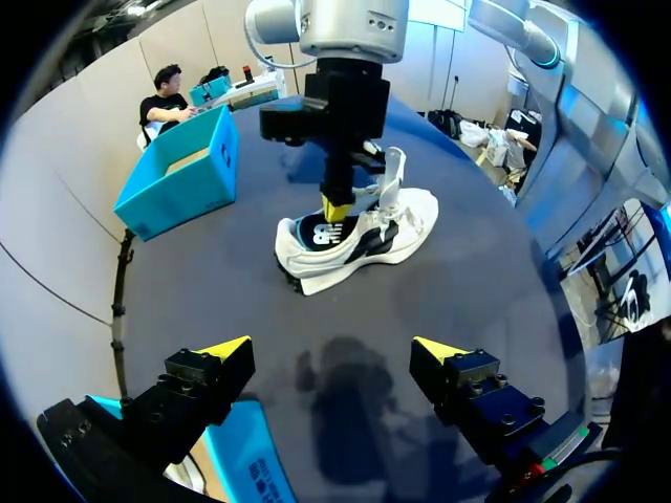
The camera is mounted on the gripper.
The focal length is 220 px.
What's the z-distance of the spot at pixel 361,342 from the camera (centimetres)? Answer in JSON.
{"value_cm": 30.1}

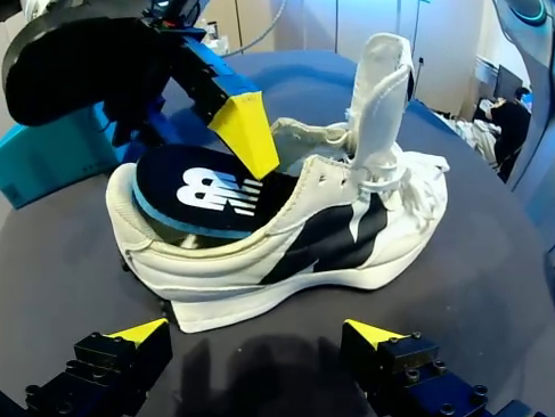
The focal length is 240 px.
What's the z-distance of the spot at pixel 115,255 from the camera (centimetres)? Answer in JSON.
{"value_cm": 20.8}

